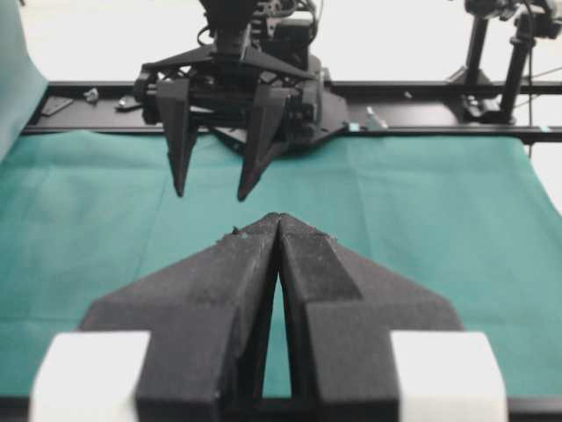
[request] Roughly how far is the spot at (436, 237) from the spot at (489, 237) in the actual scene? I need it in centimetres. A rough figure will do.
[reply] approx. 5 centimetres
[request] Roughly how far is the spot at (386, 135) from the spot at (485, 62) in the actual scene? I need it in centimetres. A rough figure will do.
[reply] approx. 28 centimetres
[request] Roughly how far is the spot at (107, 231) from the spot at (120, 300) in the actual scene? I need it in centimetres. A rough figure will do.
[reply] approx. 51 centimetres
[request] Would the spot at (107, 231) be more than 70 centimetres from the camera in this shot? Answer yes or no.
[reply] no
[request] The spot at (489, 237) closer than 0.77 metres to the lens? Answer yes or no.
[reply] yes
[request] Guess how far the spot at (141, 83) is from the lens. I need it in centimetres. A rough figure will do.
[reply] approx. 41 centimetres
